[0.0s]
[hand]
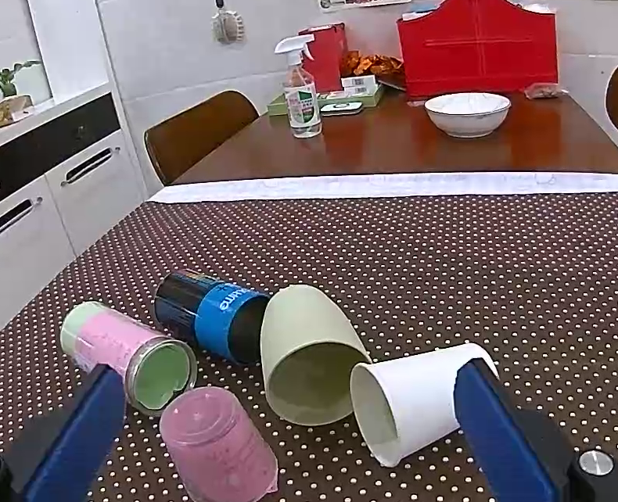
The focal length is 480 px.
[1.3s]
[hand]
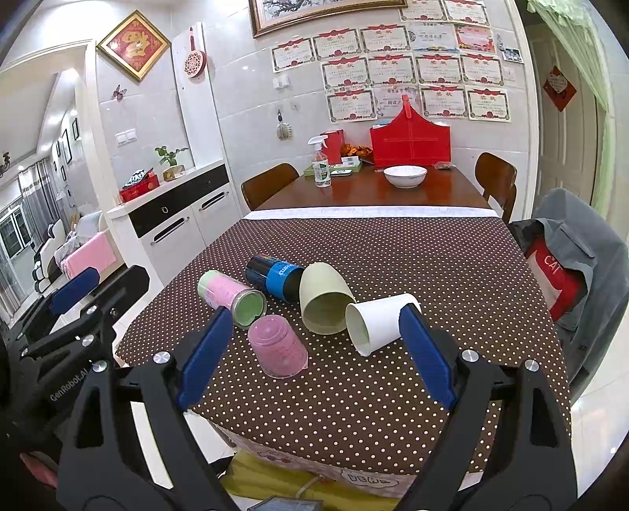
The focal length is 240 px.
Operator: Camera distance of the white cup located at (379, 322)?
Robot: 27.4 cm
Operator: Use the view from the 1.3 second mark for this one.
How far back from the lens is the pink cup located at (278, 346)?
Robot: 26.9 cm
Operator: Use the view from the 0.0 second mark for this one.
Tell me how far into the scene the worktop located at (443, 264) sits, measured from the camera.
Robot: 51.1 cm
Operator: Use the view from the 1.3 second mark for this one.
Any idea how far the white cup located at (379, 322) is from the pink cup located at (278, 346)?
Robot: 12.5 cm
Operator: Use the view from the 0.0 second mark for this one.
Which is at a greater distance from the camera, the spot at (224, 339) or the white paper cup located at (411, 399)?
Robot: The spot at (224, 339)
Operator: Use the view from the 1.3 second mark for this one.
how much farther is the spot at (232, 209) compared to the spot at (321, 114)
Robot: 44.5 cm
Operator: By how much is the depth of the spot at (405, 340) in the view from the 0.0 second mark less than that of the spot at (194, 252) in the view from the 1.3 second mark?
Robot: 100.2 cm
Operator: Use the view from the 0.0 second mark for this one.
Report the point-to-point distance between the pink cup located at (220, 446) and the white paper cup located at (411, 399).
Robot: 11.9 cm
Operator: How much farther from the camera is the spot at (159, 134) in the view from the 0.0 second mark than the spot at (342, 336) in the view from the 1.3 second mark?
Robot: 71.0 cm
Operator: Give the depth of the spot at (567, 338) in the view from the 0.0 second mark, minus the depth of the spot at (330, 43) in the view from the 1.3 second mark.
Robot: -69.0 cm
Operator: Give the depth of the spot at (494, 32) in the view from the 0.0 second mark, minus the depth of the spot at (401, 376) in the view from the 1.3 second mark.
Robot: 79.5 cm
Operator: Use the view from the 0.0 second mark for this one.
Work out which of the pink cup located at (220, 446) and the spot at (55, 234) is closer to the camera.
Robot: The pink cup located at (220, 446)
